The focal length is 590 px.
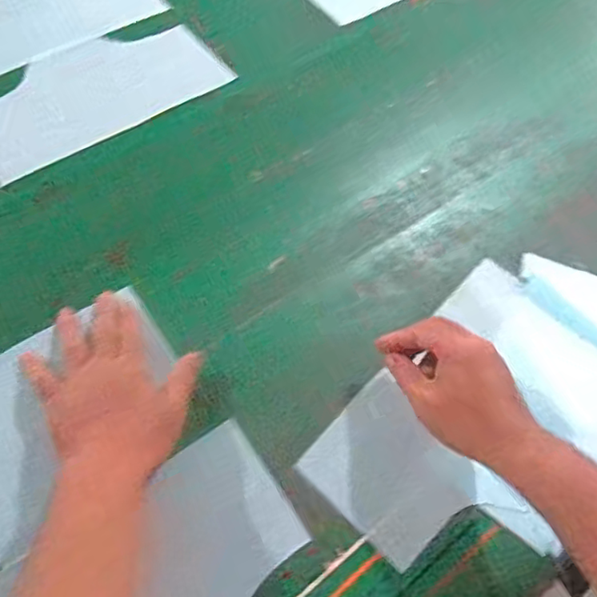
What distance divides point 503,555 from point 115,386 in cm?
36.7

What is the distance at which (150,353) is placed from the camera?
21.43 inches

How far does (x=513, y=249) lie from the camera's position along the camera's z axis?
2.340ft

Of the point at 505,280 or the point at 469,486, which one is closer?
the point at 469,486

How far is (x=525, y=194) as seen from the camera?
0.754m

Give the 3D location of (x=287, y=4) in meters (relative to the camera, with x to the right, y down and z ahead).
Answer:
(-0.017, -0.423, 0.826)

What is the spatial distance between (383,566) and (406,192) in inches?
16.02

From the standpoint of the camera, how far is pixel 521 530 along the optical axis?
0.554 meters

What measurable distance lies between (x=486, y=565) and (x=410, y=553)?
0.068m

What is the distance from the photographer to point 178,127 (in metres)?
0.731

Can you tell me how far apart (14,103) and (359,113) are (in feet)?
1.441

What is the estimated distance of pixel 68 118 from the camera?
0.689 metres

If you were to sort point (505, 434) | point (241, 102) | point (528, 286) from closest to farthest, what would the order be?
point (505, 434) → point (528, 286) → point (241, 102)

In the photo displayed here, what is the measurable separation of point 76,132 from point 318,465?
0.478 meters

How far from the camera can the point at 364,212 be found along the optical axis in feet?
2.243

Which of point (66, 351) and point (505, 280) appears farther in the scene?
point (505, 280)

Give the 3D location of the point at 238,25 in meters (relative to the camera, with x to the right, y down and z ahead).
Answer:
(-0.085, -0.381, 0.794)

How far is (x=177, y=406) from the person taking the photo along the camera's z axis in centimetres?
51.5

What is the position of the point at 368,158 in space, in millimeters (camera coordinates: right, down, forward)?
(86, -178, 749)

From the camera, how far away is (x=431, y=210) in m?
0.710

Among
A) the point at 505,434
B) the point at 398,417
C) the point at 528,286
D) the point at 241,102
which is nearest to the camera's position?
the point at 505,434

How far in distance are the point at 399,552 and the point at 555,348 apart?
0.887ft

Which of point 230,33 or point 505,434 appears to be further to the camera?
point 230,33
